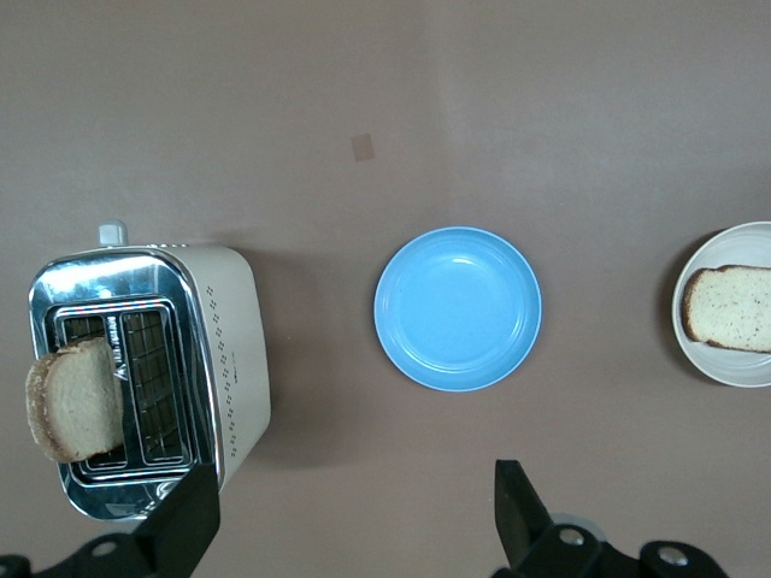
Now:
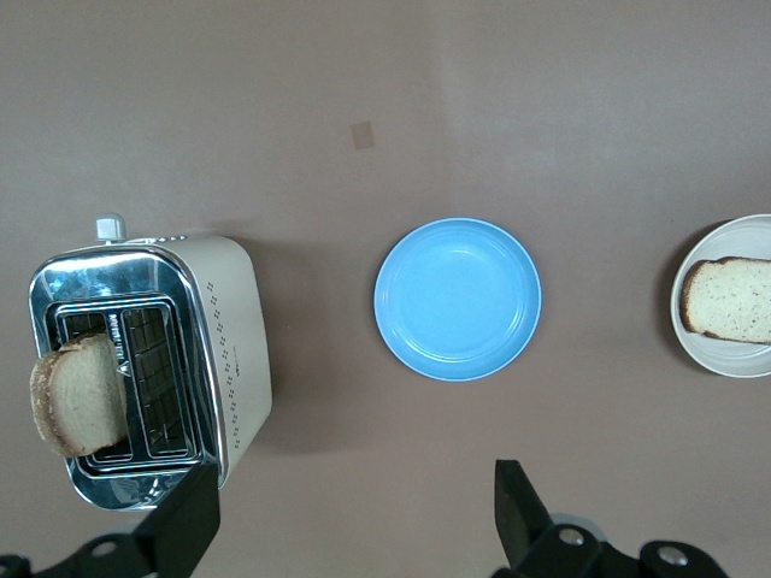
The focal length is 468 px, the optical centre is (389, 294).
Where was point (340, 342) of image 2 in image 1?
[340, 353]
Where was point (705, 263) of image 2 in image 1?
[705, 271]
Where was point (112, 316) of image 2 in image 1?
[111, 318]
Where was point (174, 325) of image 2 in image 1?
[172, 328]
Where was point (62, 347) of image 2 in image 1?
[59, 349]
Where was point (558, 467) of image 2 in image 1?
[562, 482]
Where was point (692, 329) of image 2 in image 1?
[694, 338]
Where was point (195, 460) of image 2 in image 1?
[191, 466]
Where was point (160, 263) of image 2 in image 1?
[161, 265]
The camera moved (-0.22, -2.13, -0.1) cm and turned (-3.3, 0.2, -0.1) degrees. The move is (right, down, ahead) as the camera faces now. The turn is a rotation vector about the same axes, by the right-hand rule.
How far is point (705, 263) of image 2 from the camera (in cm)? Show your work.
In image 1: (705, 271)
Lens distortion: small
With the camera's turn undone = (705, 271) rotated by (3.3, -0.2, 0.1) degrees = (704, 245)
Parallax in y = 245 - 263 = -18 px
Pixels from centre = 245 - 294 = -49 px
Depth = (focal length * move down - pixels from centre * move ahead) / parallax = (468 * (-2.13) - (-49) * (-0.1)) / (-18) = (-996.84 - 4.9) / (-18) = -1001.74 / (-18) = 55.7 cm
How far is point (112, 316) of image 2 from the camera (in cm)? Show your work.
In image 1: (111, 318)
Lens distortion: small
With the camera's turn undone = (111, 318) rotated by (3.3, -0.2, 0.1) degrees = (109, 291)
Parallax in y = 291 - 316 = -25 px
Pixels from centre = 291 - 294 = -3 px
Depth = (focal length * move down - pixels from centre * move ahead) / parallax = (468 * (-2.13) - (-3) * (-0.1)) / (-25) = (-996.84 - 0.3) / (-25) = -997.14 / (-25) = 39.9 cm
